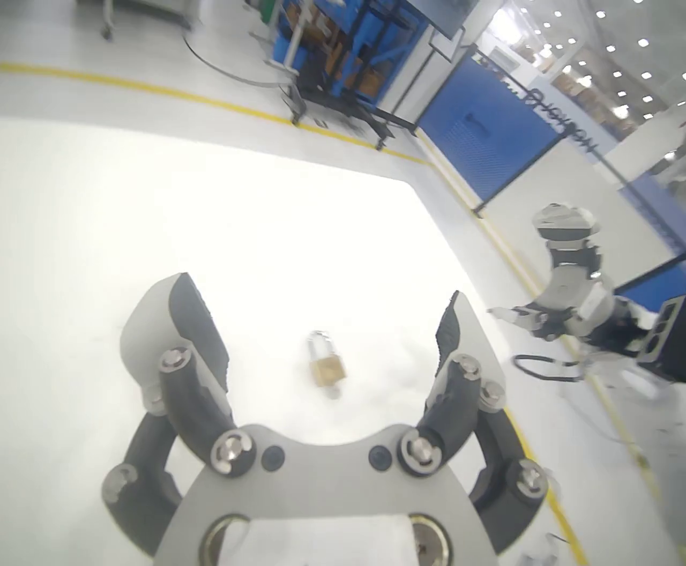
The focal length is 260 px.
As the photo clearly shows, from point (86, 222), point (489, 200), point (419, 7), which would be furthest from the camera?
point (489, 200)

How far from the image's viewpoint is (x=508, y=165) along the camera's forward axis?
2631 mm

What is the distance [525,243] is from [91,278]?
3326mm

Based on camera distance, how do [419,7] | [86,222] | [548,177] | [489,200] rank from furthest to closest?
[489,200] > [548,177] > [419,7] > [86,222]

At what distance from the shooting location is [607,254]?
2099 millimetres

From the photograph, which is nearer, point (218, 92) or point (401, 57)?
point (218, 92)

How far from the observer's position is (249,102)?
6.400ft

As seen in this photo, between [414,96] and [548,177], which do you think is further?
[414,96]

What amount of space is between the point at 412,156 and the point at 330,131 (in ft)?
3.940

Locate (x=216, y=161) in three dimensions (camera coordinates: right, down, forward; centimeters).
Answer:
(-21.8, -22.7, 47.0)

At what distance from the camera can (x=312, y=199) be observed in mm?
552

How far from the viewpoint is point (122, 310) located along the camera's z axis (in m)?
0.278

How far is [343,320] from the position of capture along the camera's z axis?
0.423 m

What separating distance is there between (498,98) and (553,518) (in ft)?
11.733

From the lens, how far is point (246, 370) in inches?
12.27

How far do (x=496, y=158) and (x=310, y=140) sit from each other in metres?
2.086

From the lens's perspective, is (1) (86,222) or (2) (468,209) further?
(2) (468,209)

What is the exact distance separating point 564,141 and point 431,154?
1.448 m

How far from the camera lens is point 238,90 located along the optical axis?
6.448ft

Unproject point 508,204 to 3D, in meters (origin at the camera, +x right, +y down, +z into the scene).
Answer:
(1.893, -0.849, 2.694)

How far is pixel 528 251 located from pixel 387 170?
171.1cm

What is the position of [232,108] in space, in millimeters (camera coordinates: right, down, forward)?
(-726, -1266, 1803)

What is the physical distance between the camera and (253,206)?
0.459 meters
